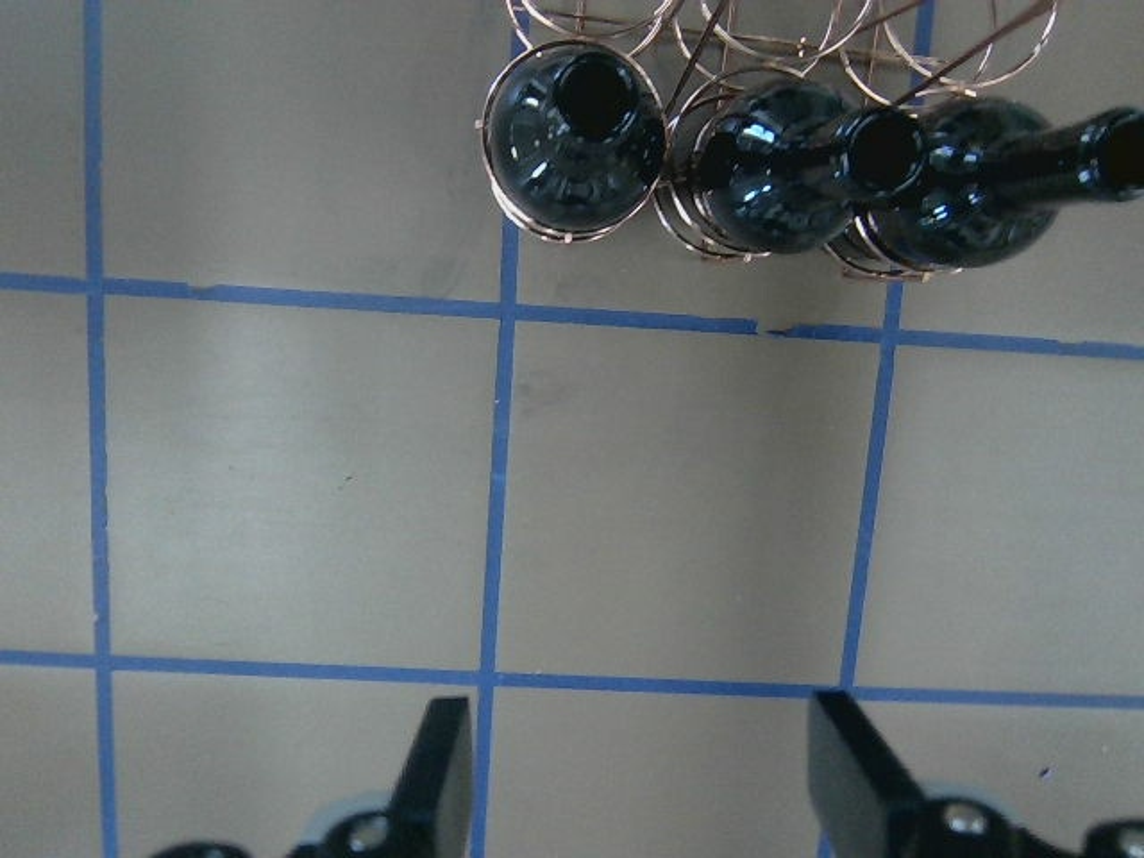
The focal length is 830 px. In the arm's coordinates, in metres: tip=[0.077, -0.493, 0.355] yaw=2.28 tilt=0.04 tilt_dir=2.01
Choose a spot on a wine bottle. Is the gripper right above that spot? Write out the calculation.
Wine bottle: pixel (574, 134)
Spot straight below the gripper: (576, 463)
Gap right in the image ≈ -0.007 m
Gap up in the image ≈ 0.136 m
Image right, in the arm's axes = (cos(yaw), sin(yaw)) = (cos(2.28), sin(2.28)) = (-0.651, 0.759)
Image up, in the arm's axes = (-sin(yaw), cos(yaw)) = (-0.759, -0.651)
Move = gap right × image right + gap up × image up = -0.007 × (-0.651, 0.759) + 0.136 × (-0.759, -0.651) = (-0.099, -0.094) m
New position = tip + move = (0.077, -0.493) + (-0.099, -0.094) = (-0.022, -0.587) m
Length of the move = √((-0.099)² + (-0.094)²) = 0.137 m
Lined up (within 0.02 m)? 0.137 ≥ 0.02, so no
